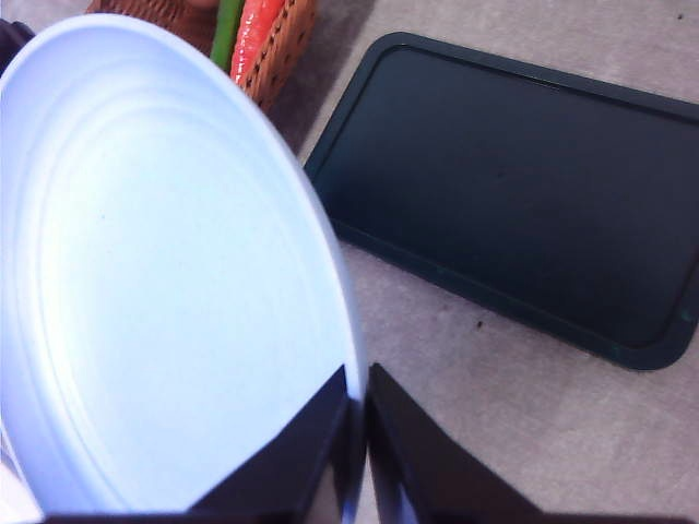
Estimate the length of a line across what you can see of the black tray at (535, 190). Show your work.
True size ~ 16.8 cm
Edges: (486, 306), (545, 69)
Size in pixels = sqrt((545 - 486)**2 + (306 - 69)**2) = 244 px
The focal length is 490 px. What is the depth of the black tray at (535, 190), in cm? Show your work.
Distance from the camera = focal length * true size / size in pixels = 490 * 16.8 / 244 = 33.7 cm
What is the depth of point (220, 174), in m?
0.14
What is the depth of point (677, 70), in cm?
31.1
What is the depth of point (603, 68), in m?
0.33
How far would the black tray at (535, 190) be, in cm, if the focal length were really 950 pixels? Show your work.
Distance from the camera = focal length * true size / size in pixels = 950 * 16.8 / 244 = 65.4 cm
